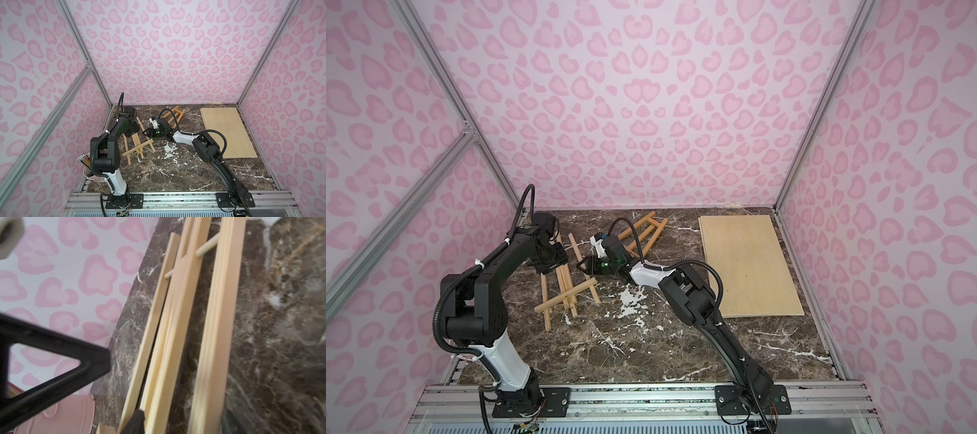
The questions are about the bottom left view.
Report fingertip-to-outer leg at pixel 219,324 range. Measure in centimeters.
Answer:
5.3 cm
